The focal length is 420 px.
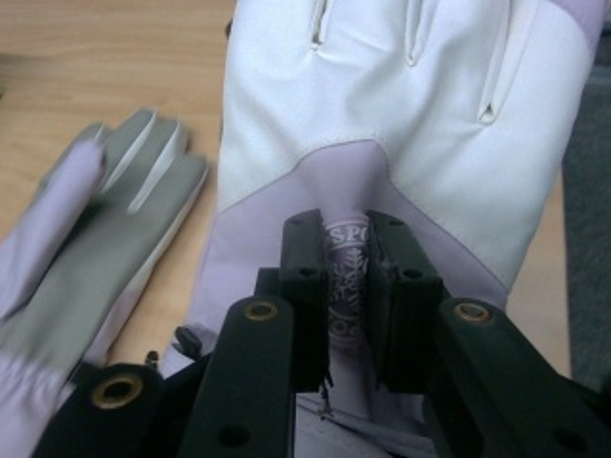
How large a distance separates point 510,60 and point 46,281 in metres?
0.247

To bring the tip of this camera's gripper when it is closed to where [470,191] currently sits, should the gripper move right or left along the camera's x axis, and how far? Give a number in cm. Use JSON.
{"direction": "right", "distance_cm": 4.4}

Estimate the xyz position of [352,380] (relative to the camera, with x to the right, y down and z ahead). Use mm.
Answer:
(11, 36, 97)

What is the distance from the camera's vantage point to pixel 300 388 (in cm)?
8.2

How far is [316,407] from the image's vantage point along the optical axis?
94 mm

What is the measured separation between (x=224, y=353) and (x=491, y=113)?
0.120m

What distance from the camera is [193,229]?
0.887ft

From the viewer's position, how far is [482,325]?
0.068m

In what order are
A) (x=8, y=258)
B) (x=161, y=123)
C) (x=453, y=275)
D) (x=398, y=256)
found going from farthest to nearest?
(x=161, y=123), (x=8, y=258), (x=453, y=275), (x=398, y=256)

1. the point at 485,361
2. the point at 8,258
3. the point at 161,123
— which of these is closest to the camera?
the point at 485,361

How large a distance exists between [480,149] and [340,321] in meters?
0.076

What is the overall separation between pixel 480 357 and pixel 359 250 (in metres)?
0.043

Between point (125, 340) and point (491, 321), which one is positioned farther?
point (125, 340)

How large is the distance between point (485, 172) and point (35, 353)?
8.73 inches

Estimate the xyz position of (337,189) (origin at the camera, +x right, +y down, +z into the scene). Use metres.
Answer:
(0.008, -0.011, 0.112)

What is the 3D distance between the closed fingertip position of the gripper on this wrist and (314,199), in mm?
19

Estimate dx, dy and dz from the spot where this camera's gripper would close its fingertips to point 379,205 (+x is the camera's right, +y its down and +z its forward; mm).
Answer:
(14, -16, 10)

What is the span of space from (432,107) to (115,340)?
0.211 metres

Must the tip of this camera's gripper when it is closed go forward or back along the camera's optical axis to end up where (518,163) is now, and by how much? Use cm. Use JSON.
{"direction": "forward", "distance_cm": 1.8}

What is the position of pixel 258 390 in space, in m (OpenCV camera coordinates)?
(-0.006, 0.021, 0.055)

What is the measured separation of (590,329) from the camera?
78.1 centimetres

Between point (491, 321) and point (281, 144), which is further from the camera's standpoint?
point (281, 144)

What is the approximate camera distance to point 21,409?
0.630ft

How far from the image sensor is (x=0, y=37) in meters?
0.438

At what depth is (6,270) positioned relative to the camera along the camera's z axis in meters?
0.228

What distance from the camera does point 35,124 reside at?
353 millimetres
